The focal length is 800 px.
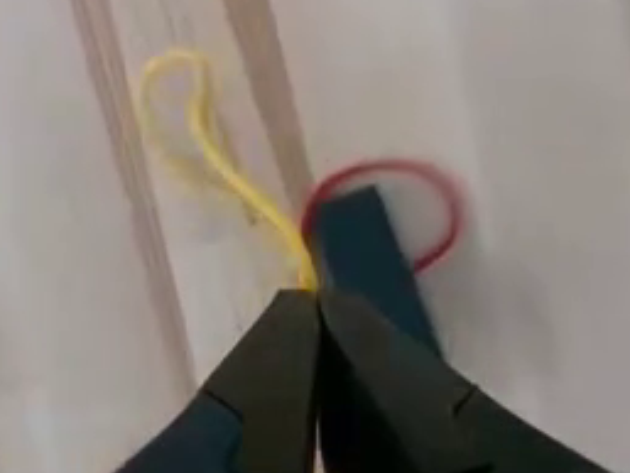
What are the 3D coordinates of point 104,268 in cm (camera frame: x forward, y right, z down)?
(22.4, -6.0, 0.9)

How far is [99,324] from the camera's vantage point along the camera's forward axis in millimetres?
224

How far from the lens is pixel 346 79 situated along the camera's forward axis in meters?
0.22

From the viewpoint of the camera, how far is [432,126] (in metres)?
0.22

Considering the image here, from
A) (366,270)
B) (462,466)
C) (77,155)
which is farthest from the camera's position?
(77,155)

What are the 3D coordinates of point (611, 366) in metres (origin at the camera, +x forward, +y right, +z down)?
(0.218, 0.077, 0.034)

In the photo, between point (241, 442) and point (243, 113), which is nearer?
point (241, 442)

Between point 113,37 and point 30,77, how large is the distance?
2.7cm

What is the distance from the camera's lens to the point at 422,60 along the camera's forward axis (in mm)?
217

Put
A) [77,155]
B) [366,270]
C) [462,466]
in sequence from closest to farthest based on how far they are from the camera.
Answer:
1. [462,466]
2. [366,270]
3. [77,155]

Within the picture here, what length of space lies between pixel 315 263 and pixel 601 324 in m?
0.08

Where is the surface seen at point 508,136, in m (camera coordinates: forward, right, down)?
(0.217, 0.051, -0.027)

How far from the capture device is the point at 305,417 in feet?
0.23

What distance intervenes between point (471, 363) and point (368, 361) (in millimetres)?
143

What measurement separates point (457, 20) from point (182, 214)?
0.302ft

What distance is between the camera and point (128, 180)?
0.22 metres

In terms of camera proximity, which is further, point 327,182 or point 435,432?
point 327,182

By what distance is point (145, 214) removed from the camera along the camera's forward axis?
22.2cm

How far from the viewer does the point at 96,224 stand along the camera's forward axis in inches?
8.79

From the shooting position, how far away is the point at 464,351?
0.721ft

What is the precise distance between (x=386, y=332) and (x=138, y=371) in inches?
5.83

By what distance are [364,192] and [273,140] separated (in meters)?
0.03

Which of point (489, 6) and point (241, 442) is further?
point (489, 6)
